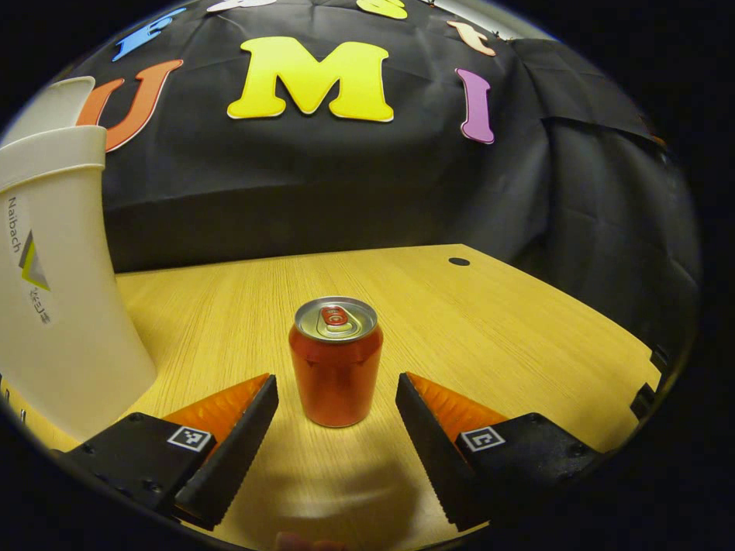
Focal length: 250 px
**Question:** How do the surface at (237, 177) and the surface at (346, 209) compare, which is closer to the camera? Tell me briefly.
**Answer:** The surface at (237, 177) is the nearer one.

**Question:** How much distance separates the camera from the surface at (342, 319)? Tell me briefly.
**Answer:** 0.152 m, roughly.

**Question:** Can you tell how far the surface at (464, 294) is from the camera? Tell me briefly.
**Answer:** 0.417 m, roughly.

**Question:** Is the surface at (304, 384) less than 0.1 m away from where the picture was taken?
**Answer:** no

**Question:** The surface at (377, 123) — depth? Tell me briefly.
**Answer:** 0.447 m, roughly.

**Question:** How far is the surface at (335, 287) from where the picture was taken? Tell me briefly.
**Answer:** I'd say 0.417 m.

**Question:** what's the real distance the surface at (377, 123) to the surface at (346, 209)
Tell me briefly.
**Answer:** About 0.238 m.

